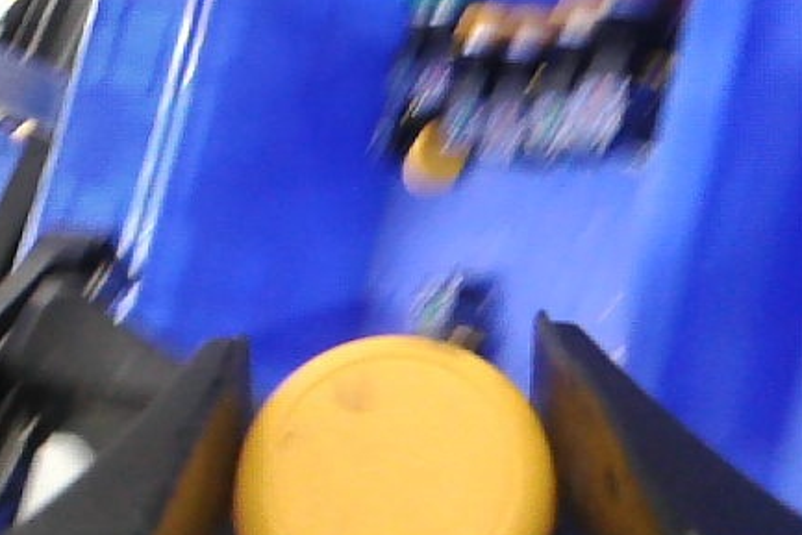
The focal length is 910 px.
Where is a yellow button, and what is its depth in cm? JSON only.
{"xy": [399, 487], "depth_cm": 9.8}
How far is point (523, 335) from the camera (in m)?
0.481
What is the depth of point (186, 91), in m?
0.573
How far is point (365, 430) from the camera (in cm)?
10.2
